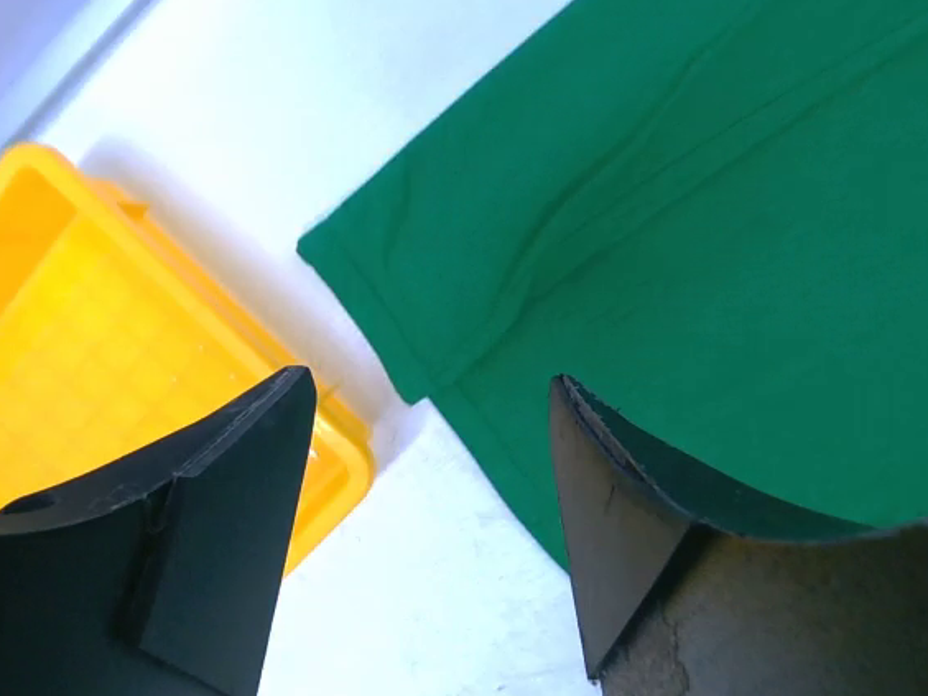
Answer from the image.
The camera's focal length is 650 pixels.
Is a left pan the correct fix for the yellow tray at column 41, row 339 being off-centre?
Yes
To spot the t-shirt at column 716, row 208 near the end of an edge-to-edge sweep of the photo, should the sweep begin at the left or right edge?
Left
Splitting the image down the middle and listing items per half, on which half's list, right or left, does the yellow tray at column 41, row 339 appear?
Left
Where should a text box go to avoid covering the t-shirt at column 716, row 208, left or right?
Left
